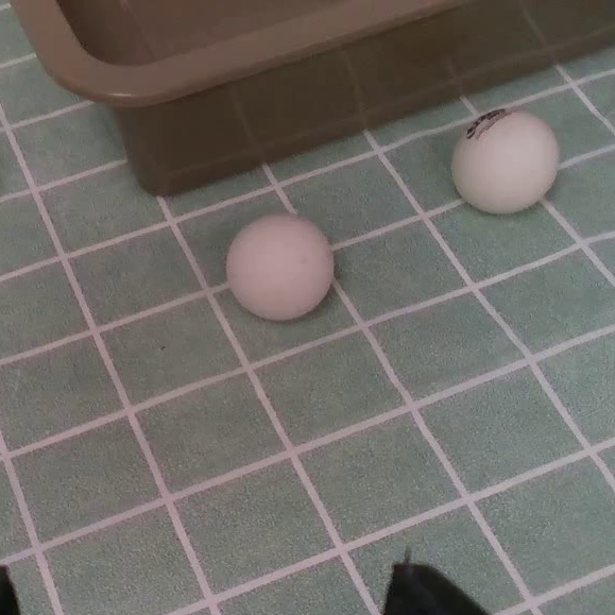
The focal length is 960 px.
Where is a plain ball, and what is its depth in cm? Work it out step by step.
Location: (279, 263)
Opposite edges: (226, 267), (332, 267)
Apparent size = 332 − 226 = 106 px
Real size ≈ 3.9 cm
Distance from the camera = focal length × real size / apparent size = 960 × 3.9 / 106 = 35.3 cm
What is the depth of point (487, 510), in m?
0.33
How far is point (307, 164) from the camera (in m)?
0.41
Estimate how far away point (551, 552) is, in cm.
32.0
